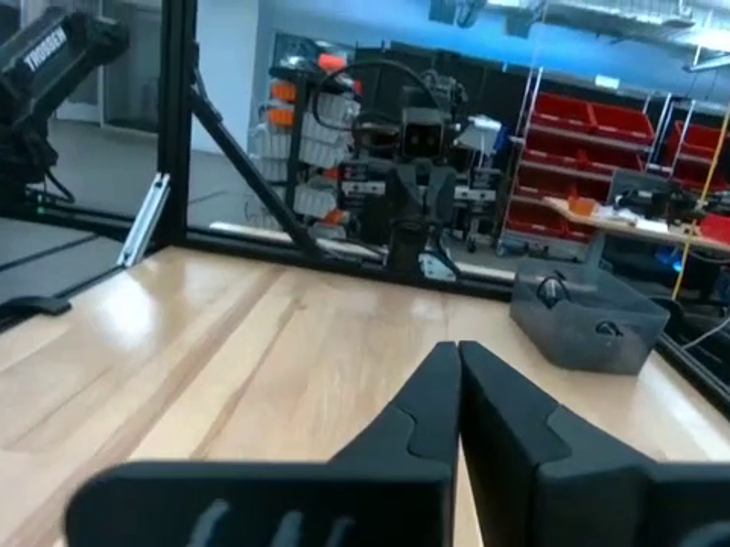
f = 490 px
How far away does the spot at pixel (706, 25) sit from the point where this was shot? roughly 3.913 meters
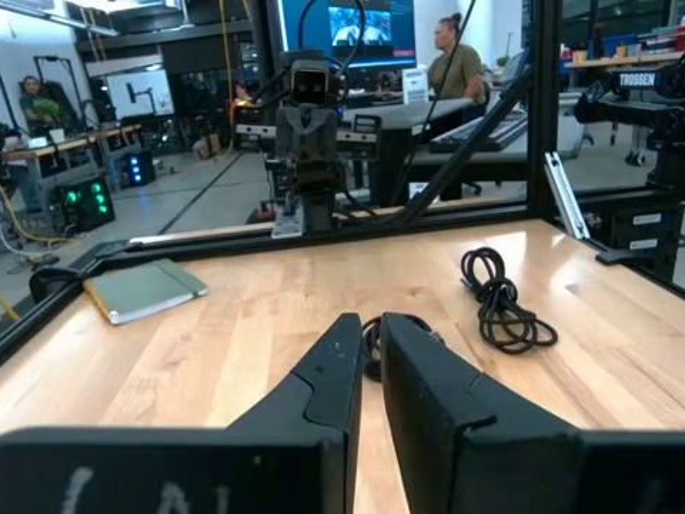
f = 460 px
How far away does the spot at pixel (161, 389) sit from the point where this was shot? roughly 0.421 meters
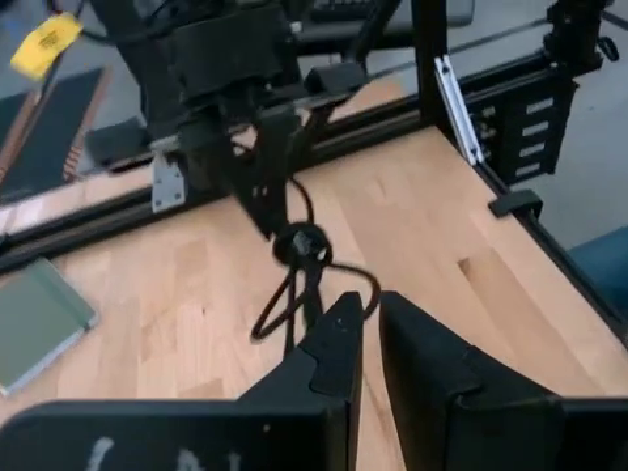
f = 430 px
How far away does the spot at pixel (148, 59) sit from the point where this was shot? roughly 0.533 meters
